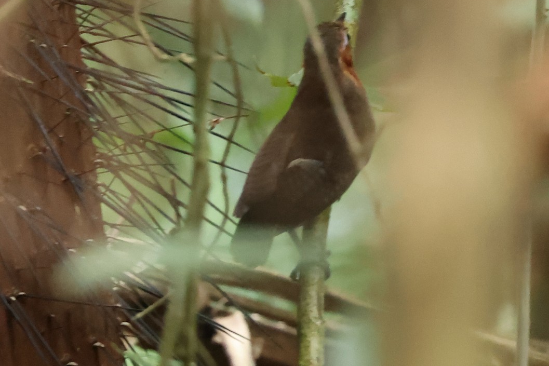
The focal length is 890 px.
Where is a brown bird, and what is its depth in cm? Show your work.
Position in the image: (305, 151)
Endpoints: (249, 266), (345, 13)
Apparent size = √((345 - 249)² + (266 - 13)²) = 271 px
Actual size ≈ 13.3 cm
Distance = focal length × actual size / apparent size = 890 × 13.3 / 271 = 43.7 cm
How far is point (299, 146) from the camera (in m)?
0.45
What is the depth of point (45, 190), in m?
0.38
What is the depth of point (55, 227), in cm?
37.1
